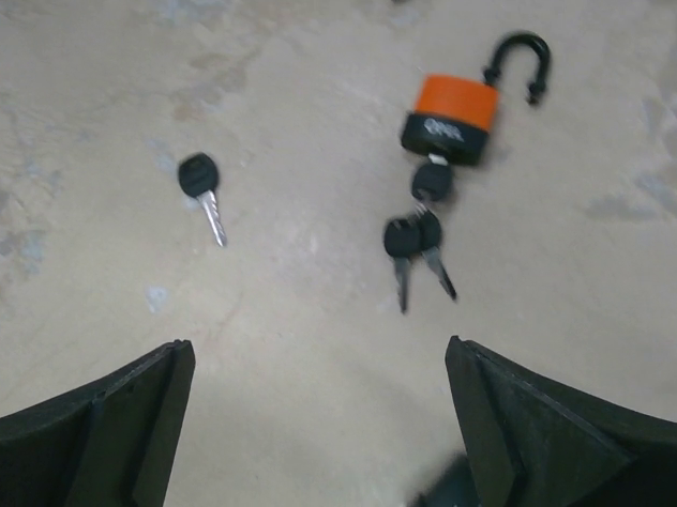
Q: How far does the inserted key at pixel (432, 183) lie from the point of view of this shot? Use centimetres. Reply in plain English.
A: Relative to the camera, the inserted key at pixel (432, 183) sits at a depth of 25.3 cm.
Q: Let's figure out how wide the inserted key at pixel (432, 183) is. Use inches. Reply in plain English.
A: The width of the inserted key at pixel (432, 183) is 0.9 in.
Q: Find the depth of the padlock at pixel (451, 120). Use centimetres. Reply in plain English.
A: The depth of the padlock at pixel (451, 120) is 24.8 cm.
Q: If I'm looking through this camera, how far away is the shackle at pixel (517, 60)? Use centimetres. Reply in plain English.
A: The range from the camera to the shackle at pixel (517, 60) is 26.6 cm.
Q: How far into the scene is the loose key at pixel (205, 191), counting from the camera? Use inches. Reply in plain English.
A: From where the picture was taken, the loose key at pixel (205, 191) is about 11.9 in away.
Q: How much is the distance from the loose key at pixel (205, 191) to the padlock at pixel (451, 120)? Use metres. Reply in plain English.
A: A string stretched from the loose key at pixel (205, 191) to the padlock at pixel (451, 120) would measure 0.158 m.
